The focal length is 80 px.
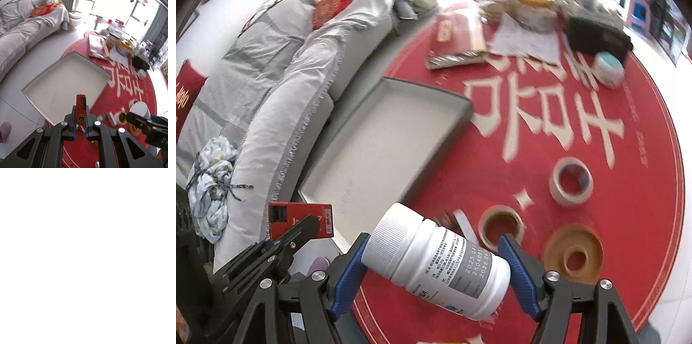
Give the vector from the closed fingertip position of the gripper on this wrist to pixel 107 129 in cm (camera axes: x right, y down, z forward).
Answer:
(2.9, 0.0, -6.5)

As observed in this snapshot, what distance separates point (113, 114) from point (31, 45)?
1.105 metres

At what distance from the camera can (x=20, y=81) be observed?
2.221 feet

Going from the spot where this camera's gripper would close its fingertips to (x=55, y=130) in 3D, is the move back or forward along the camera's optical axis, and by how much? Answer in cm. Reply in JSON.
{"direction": "back", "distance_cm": 6.8}

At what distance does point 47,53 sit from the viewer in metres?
1.005

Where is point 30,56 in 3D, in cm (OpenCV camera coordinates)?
(-76.3, -41.4, 89.8)

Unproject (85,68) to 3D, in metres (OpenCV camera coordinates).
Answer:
(0.007, -0.072, 0.356)

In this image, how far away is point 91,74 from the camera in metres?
0.344

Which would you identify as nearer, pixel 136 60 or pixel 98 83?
pixel 98 83

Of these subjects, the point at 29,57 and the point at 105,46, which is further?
the point at 29,57

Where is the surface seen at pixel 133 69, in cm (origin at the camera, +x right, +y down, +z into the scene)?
(33.8, -10.3, 46.6)

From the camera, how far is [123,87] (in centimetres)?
35.6

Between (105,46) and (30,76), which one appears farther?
(30,76)

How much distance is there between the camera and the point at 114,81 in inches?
14.33

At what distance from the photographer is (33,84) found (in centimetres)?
24.0

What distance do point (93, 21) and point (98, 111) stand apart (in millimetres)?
3669

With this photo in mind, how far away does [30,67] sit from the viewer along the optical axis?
0.808m

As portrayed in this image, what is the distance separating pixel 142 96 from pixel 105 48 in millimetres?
378

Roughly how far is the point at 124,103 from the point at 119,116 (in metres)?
0.091

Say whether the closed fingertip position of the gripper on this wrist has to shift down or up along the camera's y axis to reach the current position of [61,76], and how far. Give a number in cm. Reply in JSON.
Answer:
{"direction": "up", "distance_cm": 7.2}

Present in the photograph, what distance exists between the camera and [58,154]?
3.5cm

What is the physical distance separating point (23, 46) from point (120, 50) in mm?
934

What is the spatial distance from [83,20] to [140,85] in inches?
87.32

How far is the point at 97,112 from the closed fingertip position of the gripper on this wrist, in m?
0.156

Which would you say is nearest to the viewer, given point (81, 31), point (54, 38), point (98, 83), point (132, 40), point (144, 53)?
point (98, 83)

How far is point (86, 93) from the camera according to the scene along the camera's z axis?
0.940ft

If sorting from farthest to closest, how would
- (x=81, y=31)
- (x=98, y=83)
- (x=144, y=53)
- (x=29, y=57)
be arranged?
1. (x=81, y=31)
2. (x=29, y=57)
3. (x=144, y=53)
4. (x=98, y=83)
